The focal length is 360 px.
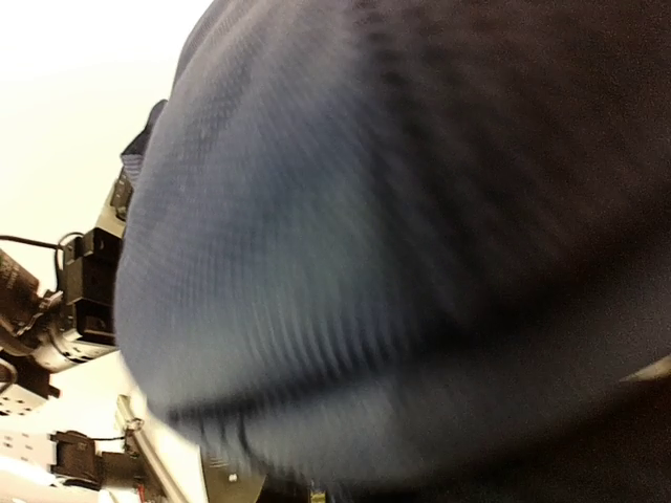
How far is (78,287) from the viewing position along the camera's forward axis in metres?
0.178

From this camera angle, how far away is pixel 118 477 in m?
0.390

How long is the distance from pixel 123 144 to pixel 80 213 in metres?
0.154

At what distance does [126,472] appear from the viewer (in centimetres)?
40.2

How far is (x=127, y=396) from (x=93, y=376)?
0.262 ft

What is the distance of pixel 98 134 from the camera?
1.826 ft

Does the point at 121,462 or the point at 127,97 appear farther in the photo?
the point at 127,97

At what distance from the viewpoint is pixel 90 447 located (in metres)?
0.384

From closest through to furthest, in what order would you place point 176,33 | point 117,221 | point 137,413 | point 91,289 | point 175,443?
point 91,289, point 117,221, point 175,443, point 137,413, point 176,33

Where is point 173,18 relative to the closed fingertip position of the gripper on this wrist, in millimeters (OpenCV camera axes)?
(-329, -546, 512)

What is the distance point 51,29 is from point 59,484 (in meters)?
0.777

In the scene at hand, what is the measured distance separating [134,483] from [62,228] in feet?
1.441

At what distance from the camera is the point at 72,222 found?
20.99 inches

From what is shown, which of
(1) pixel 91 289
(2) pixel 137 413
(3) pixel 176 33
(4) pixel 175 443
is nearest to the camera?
(1) pixel 91 289

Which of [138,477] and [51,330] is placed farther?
[138,477]

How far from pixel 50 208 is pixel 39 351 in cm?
42.8

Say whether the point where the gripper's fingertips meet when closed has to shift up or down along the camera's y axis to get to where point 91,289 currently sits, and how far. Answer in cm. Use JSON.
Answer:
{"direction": "up", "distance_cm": 2.9}

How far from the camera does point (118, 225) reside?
0.234m

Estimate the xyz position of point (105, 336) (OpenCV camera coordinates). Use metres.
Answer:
(-0.138, 0.053, 0.191)

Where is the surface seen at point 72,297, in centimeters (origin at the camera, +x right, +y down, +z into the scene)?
(-15.0, 2.6, 17.5)

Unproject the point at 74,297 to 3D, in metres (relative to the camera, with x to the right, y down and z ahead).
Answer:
(-0.148, 0.026, 0.175)

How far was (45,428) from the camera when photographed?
0.490 meters

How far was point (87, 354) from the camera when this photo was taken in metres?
0.208

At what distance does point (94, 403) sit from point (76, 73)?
0.641 metres

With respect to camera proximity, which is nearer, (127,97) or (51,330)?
(51,330)

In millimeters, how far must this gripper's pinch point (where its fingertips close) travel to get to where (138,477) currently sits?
505
